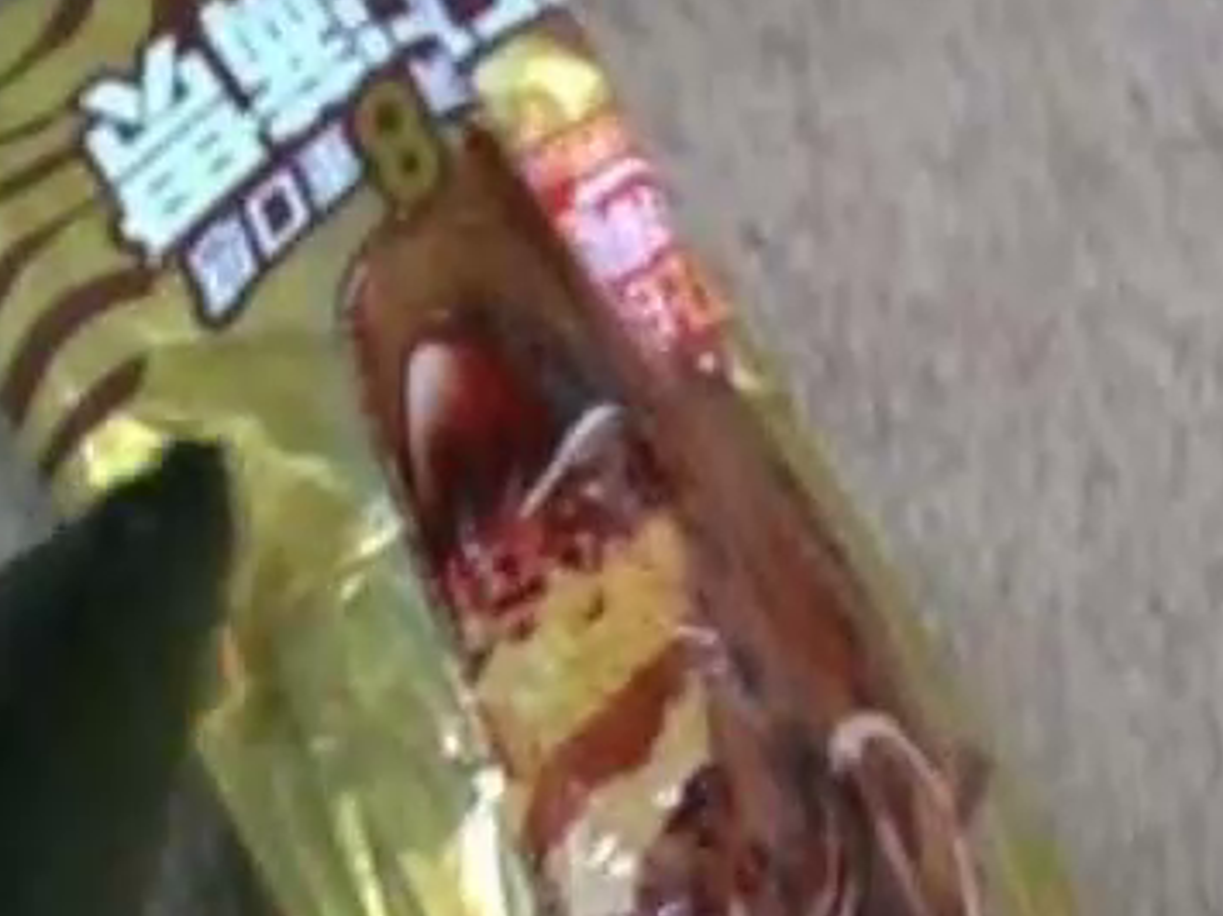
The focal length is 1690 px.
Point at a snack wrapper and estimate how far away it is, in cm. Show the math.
Location: (642, 848)
Opposite edges: (245, 844), (876, 575)
Apparent size = sqrt((876 - 245)**2 + (844 - 575)**2) = 686 px
Physical size ~ 5.8 cm
Depth = focal length * physical size / apparent size = 1690 * 5.8 / 686 = 14.3 cm
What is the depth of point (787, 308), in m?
0.184
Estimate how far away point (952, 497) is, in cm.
18.2
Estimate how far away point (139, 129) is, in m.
0.153
